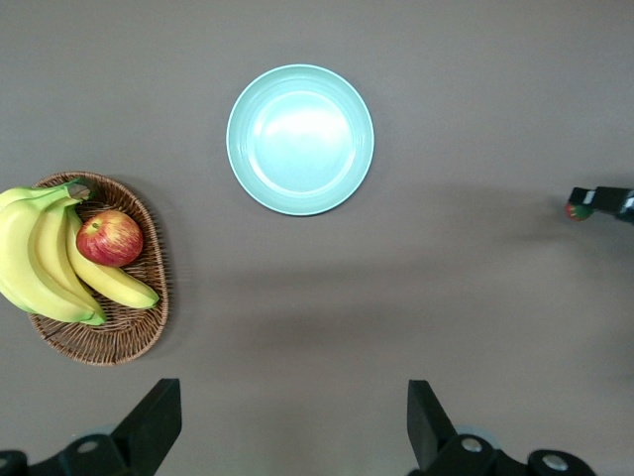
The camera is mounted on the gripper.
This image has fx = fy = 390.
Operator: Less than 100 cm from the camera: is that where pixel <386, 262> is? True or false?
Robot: true
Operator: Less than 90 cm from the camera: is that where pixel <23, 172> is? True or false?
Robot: true
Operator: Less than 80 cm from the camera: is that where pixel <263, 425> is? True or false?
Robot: true
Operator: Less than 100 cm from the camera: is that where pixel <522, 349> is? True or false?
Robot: true
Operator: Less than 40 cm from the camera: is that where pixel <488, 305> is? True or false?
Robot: false
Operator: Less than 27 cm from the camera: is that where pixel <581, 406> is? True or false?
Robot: false
